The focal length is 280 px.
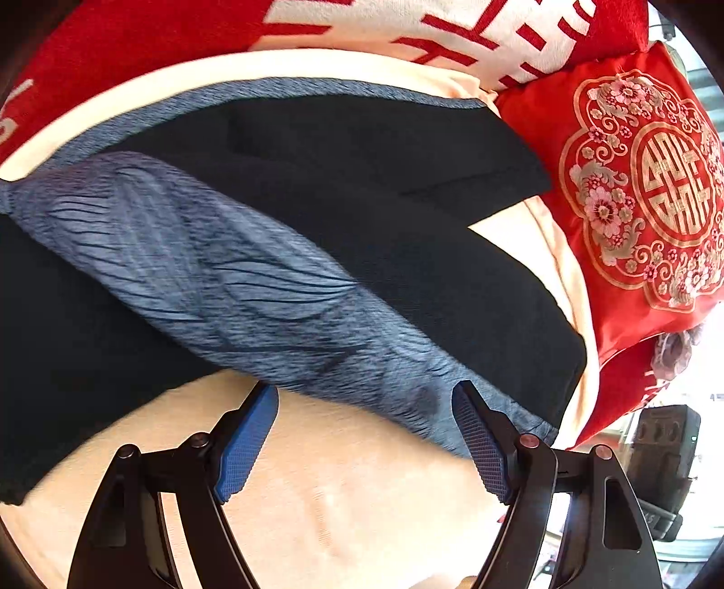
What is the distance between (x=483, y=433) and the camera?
8.1 centimetres

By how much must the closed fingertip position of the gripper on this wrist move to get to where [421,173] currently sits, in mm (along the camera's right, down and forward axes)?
(38, -123, 36)

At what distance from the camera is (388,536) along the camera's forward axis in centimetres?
12.4

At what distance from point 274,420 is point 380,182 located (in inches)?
5.46

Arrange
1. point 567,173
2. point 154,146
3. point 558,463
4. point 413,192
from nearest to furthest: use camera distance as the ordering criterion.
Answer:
1. point 558,463
2. point 154,146
3. point 413,192
4. point 567,173

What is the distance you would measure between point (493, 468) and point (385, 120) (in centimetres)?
20.6

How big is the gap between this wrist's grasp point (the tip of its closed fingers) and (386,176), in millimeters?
118

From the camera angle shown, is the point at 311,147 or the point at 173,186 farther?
the point at 311,147

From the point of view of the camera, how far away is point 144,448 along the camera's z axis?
0.09 m

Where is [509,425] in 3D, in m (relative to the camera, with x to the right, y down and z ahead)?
(0.049, 0.039, 0.079)

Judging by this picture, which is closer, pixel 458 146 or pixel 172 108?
pixel 172 108

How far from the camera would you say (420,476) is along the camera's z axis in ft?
0.45

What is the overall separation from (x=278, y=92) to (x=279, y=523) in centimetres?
24.7

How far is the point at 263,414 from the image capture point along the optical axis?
9.1cm

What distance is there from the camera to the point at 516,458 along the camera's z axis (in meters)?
0.07

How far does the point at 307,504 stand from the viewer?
11.1 centimetres

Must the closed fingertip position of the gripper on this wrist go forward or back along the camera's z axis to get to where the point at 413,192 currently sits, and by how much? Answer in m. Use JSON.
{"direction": "forward", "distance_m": 0.031}

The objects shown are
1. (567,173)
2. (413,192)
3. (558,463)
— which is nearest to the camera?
(558,463)

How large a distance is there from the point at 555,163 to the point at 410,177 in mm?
224

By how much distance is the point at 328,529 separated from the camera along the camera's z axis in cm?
11.1

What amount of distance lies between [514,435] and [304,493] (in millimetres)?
99

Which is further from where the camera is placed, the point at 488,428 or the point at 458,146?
the point at 458,146

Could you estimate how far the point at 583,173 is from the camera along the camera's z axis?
0.21 meters

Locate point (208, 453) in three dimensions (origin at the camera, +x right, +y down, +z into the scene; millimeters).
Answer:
(-43, 40, 61)

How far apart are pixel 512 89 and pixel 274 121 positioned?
31.6 centimetres

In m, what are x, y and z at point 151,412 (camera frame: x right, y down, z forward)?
(-0.097, 0.047, 0.093)

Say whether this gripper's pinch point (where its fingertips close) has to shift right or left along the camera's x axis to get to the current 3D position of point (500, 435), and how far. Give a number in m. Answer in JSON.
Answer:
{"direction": "right", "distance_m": 0.044}
